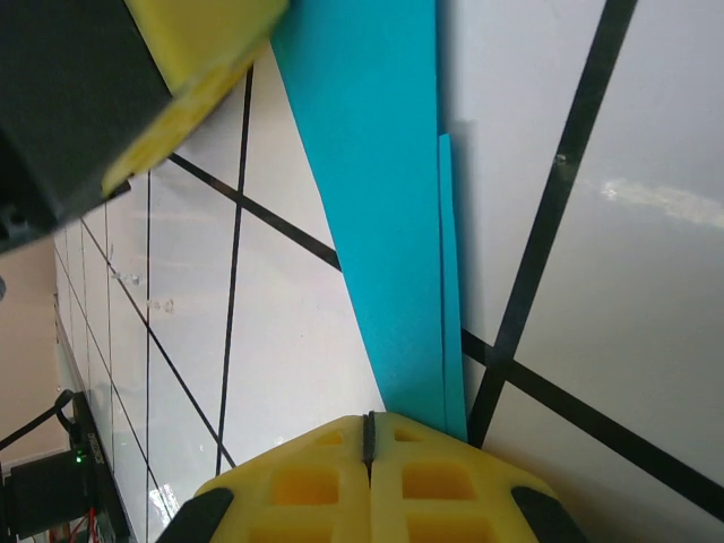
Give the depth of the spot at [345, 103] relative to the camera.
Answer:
0.093 metres
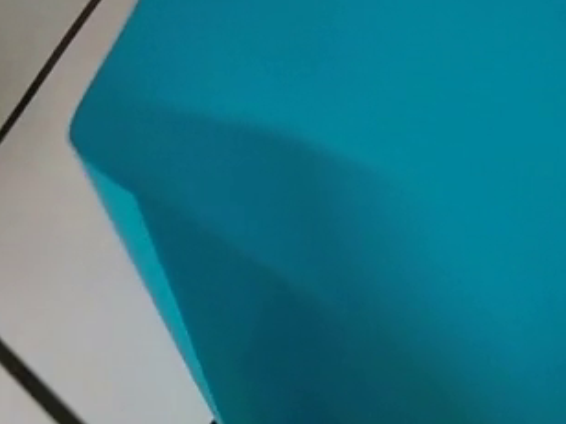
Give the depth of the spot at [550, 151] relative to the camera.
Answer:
0.107 metres
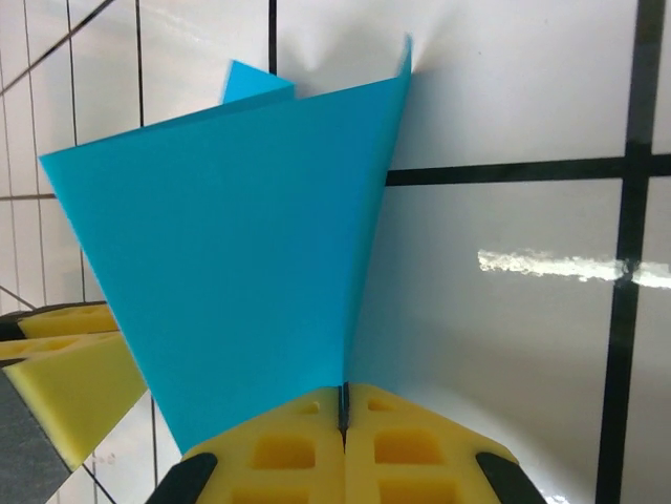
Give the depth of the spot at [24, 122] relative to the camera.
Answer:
0.350 metres
